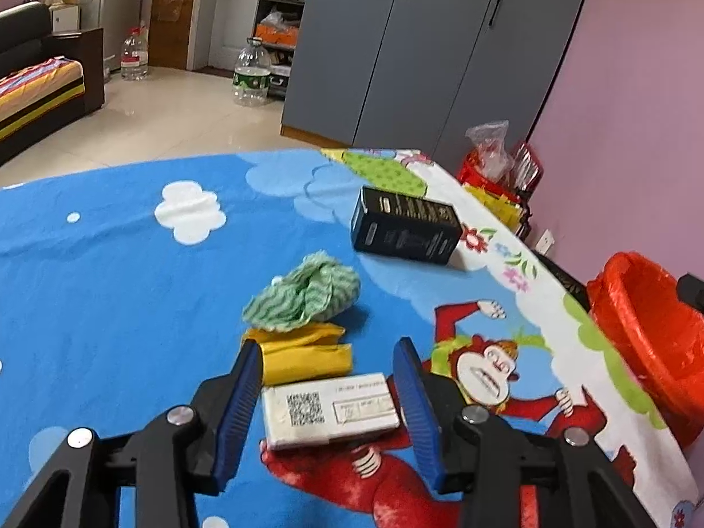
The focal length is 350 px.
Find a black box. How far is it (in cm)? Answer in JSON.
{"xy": [392, 224], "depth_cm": 26.6}
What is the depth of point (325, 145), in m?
1.773
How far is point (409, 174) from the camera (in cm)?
40.7
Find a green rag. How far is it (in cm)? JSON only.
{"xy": [322, 286], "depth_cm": 20.1}
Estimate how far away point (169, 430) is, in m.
0.069
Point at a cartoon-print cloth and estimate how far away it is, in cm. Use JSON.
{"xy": [32, 312], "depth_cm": 17.1}
